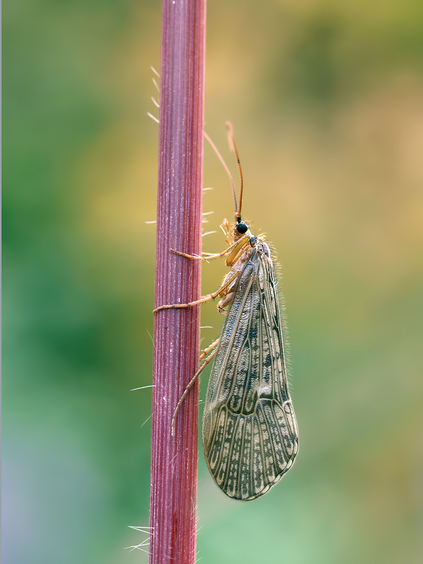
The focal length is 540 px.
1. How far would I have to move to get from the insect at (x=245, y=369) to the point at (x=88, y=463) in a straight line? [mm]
They're about 15 mm apart.
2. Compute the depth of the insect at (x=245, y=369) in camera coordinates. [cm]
Approximately 2.9 cm.
